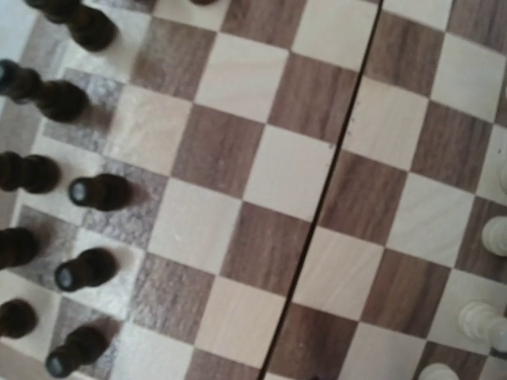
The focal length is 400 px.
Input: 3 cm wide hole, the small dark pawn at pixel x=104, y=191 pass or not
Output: yes
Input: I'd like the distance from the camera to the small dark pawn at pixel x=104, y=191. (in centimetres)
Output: 14.3 cm
